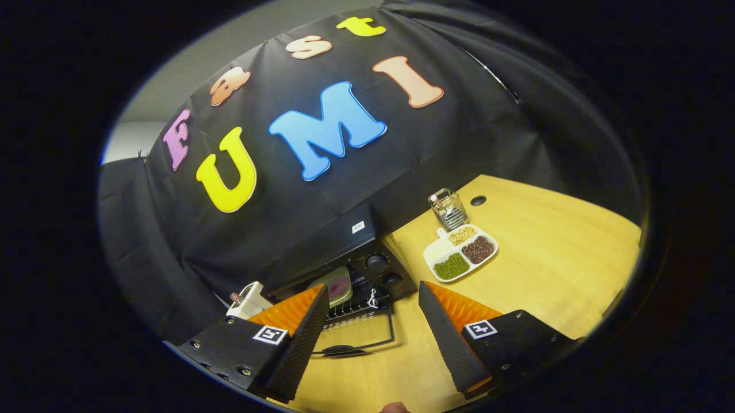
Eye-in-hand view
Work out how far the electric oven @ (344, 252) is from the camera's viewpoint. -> 0.316 m
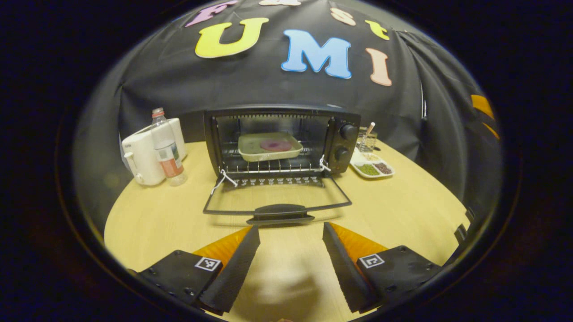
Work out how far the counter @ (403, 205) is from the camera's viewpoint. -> 0.269 m
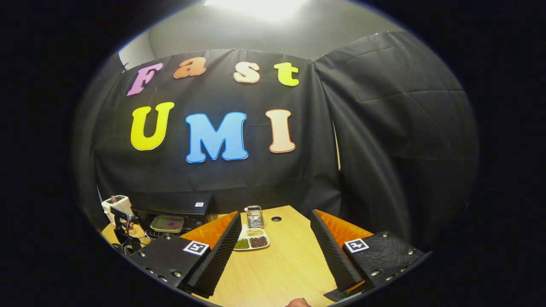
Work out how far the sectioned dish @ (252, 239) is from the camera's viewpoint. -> 0.426 m
